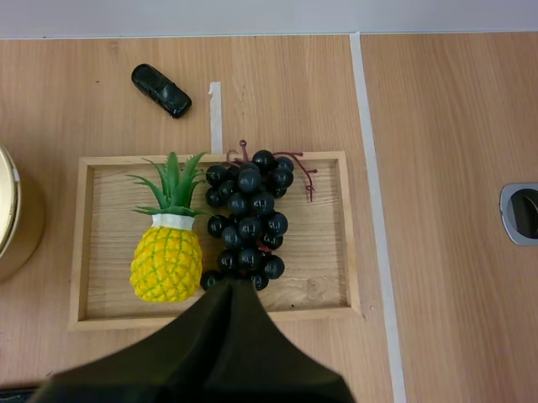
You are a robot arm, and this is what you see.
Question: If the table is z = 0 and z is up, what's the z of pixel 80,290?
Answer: 0.022 metres

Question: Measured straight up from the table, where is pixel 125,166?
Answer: 0.017 metres

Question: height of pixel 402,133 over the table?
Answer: 0.000 metres

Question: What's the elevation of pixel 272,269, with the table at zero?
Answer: 0.051 metres

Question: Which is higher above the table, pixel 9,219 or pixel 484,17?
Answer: pixel 9,219

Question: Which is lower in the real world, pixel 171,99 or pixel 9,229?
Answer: pixel 171,99

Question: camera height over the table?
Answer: 0.332 metres

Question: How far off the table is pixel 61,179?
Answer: 0.000 metres

